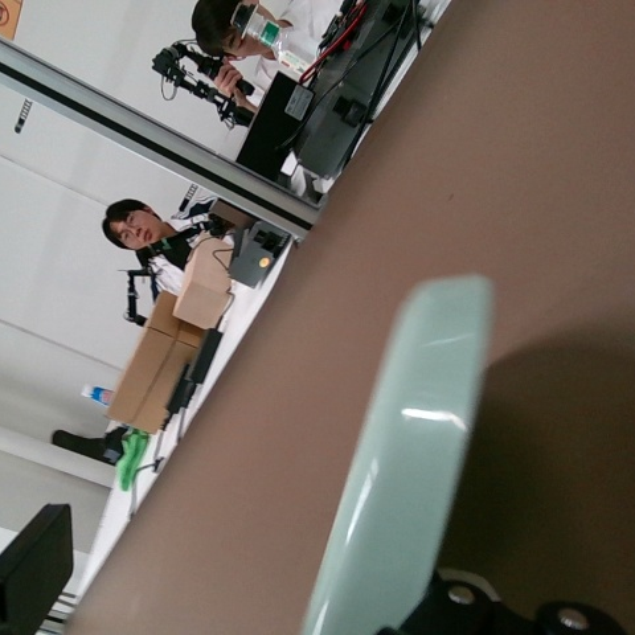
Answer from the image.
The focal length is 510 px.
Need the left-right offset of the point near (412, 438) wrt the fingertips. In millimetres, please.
right 52 mm
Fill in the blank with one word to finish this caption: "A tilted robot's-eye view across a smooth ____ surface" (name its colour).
Brown
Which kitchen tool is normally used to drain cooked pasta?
A colander
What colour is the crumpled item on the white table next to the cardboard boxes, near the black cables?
Green
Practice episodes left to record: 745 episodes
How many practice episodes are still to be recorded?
745 episodes
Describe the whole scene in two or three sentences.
A tilted view looks across a brown surface, with a glossy pale green object close to the camera. Behind it, two dark-haired people are at a white table with cardboard boxes, cables and black equipment. The walls behind them are white.
